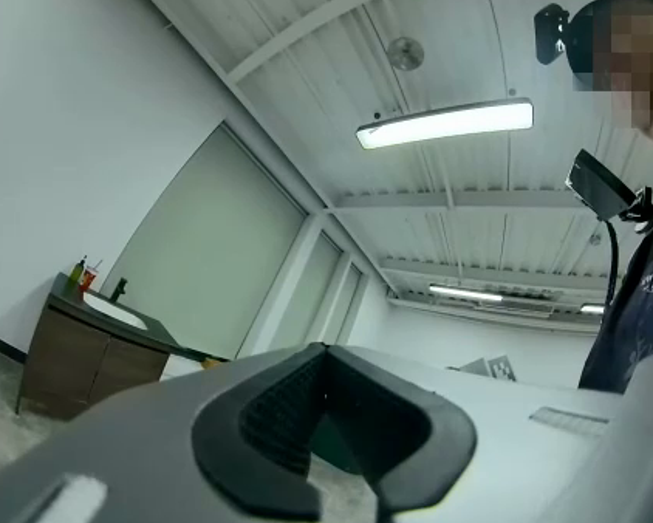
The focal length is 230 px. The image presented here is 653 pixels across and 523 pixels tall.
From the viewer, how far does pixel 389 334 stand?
499.8 cm

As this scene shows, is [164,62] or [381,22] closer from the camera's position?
[381,22]

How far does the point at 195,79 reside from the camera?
4.825 ft

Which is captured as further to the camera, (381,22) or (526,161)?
(526,161)

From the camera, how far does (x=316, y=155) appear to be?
241.2 centimetres

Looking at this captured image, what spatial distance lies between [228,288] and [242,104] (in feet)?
6.07

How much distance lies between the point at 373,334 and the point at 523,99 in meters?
4.59

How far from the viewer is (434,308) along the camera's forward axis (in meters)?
4.54

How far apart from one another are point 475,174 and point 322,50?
1.68 meters

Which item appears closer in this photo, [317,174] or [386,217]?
[317,174]

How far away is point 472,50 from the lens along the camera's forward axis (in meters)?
0.95

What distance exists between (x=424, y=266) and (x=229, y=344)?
314.2 cm

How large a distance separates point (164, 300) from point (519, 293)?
16.675 ft

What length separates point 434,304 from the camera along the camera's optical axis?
15.292 feet

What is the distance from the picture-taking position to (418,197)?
2.34 metres

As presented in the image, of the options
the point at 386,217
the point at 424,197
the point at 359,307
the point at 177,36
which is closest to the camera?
the point at 177,36

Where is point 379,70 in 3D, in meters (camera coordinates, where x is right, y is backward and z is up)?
(0.390, -1.319, 1.354)

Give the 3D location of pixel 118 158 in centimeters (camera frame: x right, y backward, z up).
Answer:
(-145.2, -119.1, 67.4)

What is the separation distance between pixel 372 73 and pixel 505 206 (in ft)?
5.38

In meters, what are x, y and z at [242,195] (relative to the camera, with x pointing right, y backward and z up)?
(-0.877, -2.263, 0.671)

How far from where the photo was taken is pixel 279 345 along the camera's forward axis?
295.7cm

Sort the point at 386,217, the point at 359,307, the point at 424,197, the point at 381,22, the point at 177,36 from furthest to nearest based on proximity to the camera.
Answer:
the point at 359,307, the point at 386,217, the point at 424,197, the point at 177,36, the point at 381,22

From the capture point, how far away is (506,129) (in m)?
1.07
